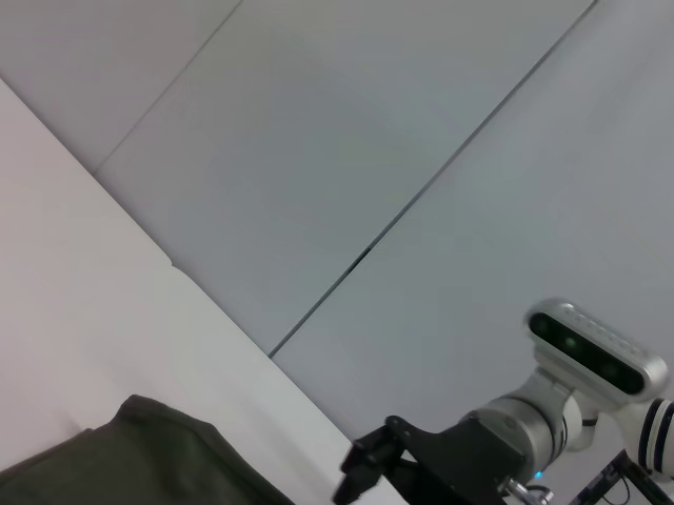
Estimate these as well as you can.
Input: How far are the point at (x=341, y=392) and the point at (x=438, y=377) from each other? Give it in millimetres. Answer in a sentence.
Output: My estimate is 124 mm.
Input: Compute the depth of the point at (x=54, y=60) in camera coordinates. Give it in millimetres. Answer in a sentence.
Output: The depth is 949 mm.
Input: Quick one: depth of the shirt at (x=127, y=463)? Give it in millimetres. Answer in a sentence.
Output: I'd estimate 360 mm.
